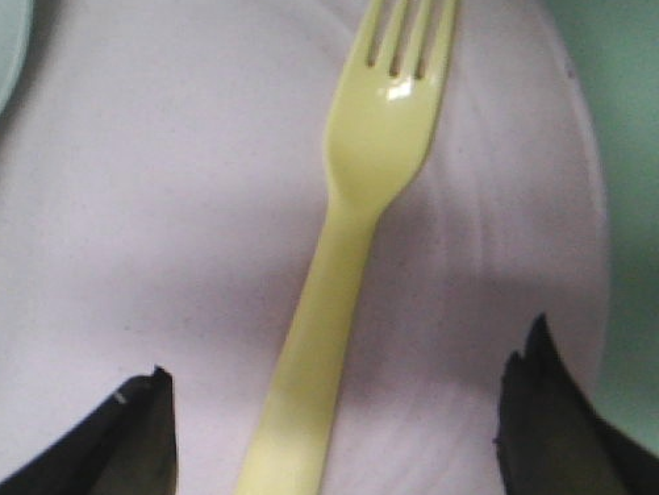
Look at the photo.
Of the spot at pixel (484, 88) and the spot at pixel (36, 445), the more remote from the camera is the spot at pixel (36, 445).
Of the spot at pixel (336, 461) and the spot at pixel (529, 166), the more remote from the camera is the spot at pixel (336, 461).
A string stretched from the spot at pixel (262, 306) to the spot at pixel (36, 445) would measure 0.073 m.
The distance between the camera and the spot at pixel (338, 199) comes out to 0.165 m.
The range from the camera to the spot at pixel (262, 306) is 0.173 m.
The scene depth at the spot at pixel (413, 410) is 0.175 m.
